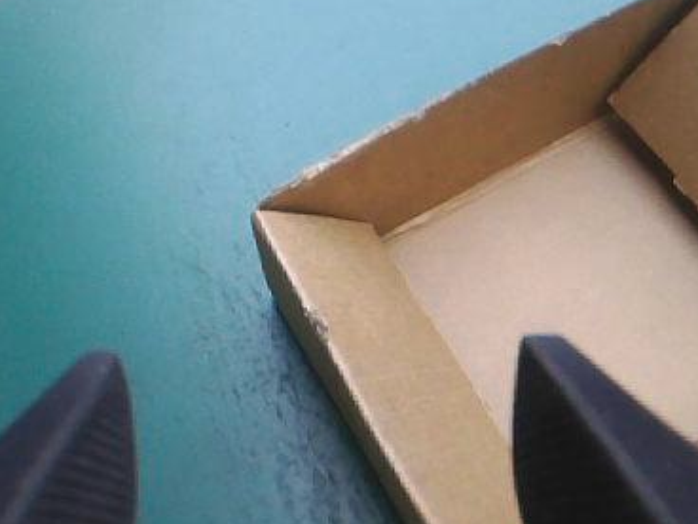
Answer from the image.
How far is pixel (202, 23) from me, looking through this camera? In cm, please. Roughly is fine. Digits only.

62

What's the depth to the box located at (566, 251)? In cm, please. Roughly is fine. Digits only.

54

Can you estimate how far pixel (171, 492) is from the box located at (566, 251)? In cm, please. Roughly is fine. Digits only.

25

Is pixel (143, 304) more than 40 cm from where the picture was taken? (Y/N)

Y

